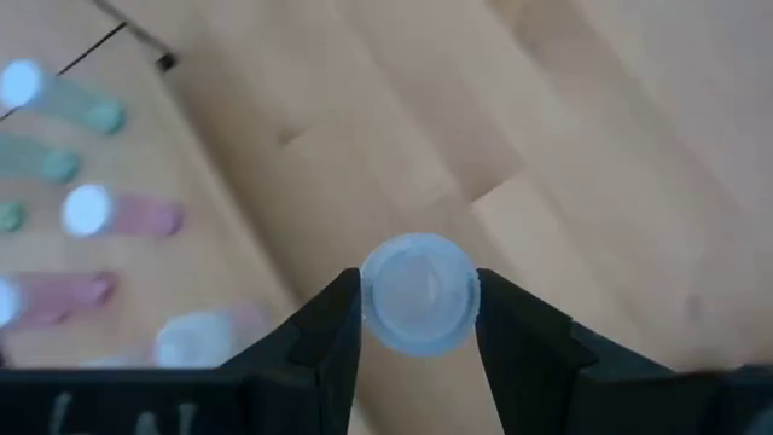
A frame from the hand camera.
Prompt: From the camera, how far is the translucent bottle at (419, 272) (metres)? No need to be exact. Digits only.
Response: 0.11

